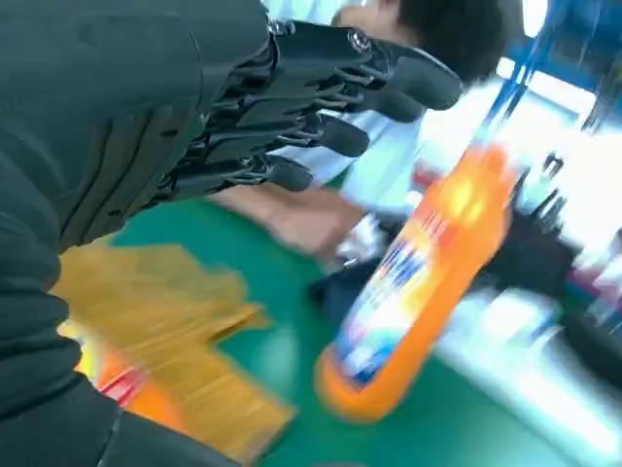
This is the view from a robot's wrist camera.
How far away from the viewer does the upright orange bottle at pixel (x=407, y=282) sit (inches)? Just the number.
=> 14.4
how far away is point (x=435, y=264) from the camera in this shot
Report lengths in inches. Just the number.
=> 14.1
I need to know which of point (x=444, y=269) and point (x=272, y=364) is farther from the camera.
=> point (x=272, y=364)
